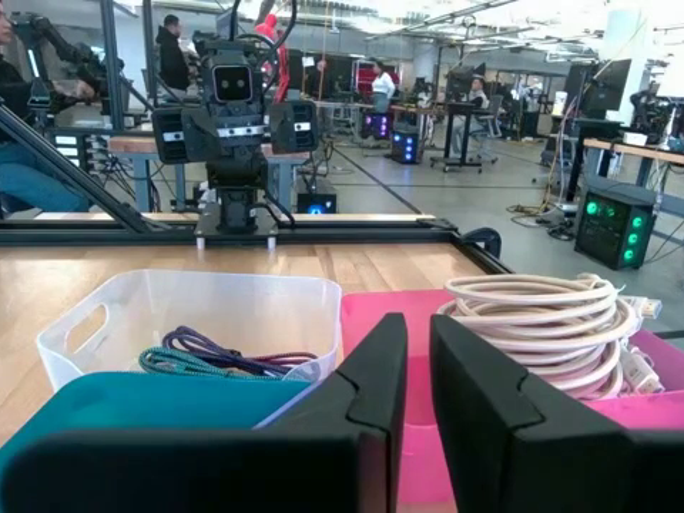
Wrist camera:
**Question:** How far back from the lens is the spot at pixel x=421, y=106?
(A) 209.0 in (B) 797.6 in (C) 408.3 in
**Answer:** (A) 209.0 in

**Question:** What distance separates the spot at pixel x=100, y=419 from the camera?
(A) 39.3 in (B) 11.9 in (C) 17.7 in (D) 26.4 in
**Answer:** (B) 11.9 in

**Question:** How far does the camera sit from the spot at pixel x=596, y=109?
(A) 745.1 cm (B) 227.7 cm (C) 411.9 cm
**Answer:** (C) 411.9 cm

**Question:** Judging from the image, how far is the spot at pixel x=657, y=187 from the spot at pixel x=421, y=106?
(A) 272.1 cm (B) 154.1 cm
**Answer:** (A) 272.1 cm

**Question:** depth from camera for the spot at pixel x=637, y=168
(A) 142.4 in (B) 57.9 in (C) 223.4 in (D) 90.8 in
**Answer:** (A) 142.4 in

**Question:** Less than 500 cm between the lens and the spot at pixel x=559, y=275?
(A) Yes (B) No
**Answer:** (A) Yes

